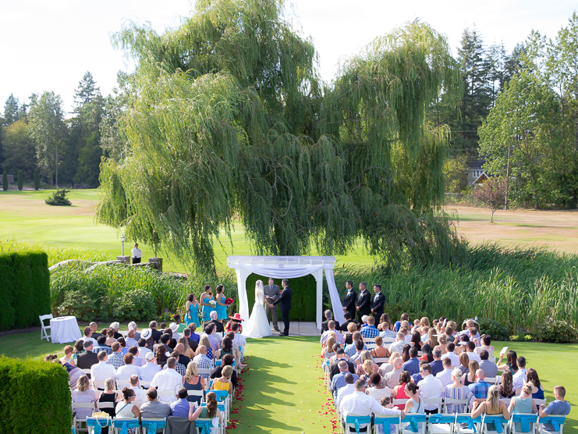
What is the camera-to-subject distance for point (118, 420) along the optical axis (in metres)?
7.68

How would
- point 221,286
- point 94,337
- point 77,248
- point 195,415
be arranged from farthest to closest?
point 77,248, point 221,286, point 94,337, point 195,415

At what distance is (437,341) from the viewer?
10.6 m

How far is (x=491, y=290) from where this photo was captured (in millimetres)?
17137

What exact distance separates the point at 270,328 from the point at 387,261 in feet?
21.3

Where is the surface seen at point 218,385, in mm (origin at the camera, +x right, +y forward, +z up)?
(-1166, 8857, -2795)

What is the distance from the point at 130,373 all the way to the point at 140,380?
0.80 feet

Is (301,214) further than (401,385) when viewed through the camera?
Yes

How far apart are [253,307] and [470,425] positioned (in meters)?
9.52

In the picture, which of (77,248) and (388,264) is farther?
(77,248)

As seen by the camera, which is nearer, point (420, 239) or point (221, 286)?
point (221, 286)

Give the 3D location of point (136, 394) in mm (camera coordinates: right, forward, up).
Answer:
(-2381, 8311, -2774)

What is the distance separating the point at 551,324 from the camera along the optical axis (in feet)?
52.8

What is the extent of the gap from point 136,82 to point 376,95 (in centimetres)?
897

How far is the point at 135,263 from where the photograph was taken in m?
23.1

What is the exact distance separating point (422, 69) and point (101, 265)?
46.4 ft

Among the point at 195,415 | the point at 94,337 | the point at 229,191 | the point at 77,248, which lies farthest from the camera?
the point at 77,248

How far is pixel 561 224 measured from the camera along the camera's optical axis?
48.1 m

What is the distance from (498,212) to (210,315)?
51887 mm

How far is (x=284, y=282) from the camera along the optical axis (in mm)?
15122

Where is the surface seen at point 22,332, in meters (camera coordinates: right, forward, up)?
(-8.33, 16.41, -3.59)

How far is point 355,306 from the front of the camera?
51.8 feet

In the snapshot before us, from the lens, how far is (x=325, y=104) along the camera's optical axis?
20.4 meters
